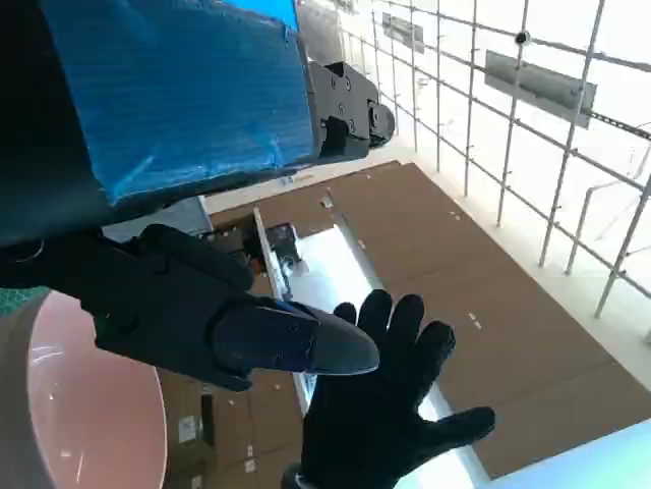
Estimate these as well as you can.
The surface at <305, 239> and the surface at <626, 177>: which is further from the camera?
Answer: surface at <305, 239>
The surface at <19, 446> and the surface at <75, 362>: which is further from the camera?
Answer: surface at <75, 362>
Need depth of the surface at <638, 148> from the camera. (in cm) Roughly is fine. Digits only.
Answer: 247
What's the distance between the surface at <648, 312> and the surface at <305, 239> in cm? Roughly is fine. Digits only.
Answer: 263
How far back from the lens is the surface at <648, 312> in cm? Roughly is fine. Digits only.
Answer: 256
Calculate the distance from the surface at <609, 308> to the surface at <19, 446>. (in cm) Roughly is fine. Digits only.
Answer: 320
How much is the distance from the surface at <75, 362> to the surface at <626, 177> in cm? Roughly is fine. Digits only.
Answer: 317
